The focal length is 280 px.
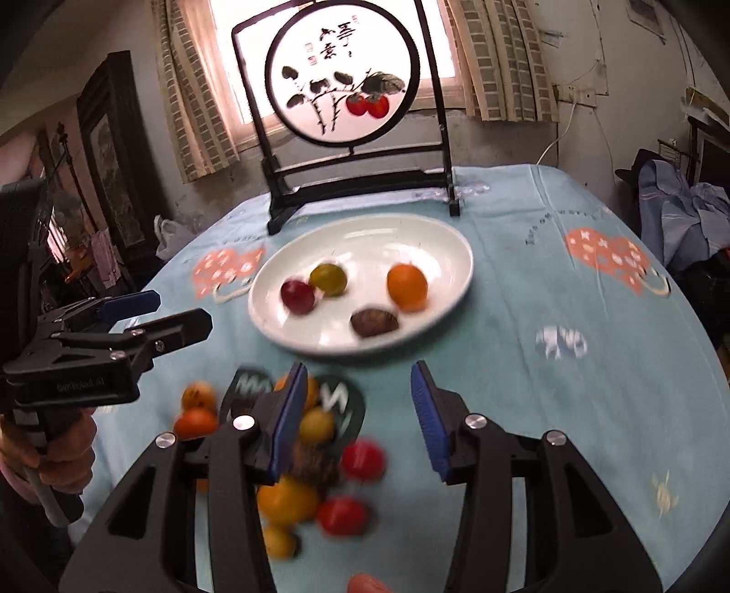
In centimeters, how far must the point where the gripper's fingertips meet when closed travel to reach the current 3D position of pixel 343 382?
10.7

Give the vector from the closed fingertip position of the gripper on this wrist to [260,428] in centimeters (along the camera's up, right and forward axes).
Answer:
(-0.3, -3.2, -5.5)

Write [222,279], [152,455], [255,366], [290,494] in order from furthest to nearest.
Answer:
[222,279], [255,366], [290,494], [152,455]

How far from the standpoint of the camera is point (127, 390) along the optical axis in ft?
0.252

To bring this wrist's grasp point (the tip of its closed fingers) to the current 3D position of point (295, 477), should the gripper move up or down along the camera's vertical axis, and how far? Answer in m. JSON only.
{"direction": "down", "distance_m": 0.073}

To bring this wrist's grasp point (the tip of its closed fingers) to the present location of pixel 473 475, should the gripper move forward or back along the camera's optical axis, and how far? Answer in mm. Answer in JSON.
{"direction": "back", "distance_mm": 71}

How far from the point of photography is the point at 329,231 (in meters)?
0.402

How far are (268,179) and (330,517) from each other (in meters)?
0.545

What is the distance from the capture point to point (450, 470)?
2.50 inches

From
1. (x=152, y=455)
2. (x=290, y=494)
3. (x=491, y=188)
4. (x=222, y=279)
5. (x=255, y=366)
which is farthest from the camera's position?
(x=491, y=188)

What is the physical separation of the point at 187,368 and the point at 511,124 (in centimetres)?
118.3

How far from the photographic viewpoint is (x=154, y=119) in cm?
99.2

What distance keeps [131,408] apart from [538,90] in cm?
121.4

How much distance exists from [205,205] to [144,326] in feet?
4.967

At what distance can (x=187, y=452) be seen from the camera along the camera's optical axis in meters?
0.064

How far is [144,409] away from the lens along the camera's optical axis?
235 mm

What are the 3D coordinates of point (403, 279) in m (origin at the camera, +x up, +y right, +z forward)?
(0.016, 0.037, 0.249)

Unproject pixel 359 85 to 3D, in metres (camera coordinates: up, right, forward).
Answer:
(0.351, -0.004, 0.368)

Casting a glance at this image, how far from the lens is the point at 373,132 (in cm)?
41.8

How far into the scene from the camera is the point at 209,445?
0.222 ft

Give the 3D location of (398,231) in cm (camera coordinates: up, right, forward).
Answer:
(9.4, 5.2, 38.3)

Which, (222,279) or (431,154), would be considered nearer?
(222,279)

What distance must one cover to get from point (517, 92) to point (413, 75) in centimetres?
58.8

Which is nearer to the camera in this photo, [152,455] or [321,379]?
[152,455]

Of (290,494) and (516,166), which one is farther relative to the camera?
(516,166)

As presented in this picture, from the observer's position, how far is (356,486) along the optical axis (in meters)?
0.159

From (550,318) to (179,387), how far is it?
0.388 metres
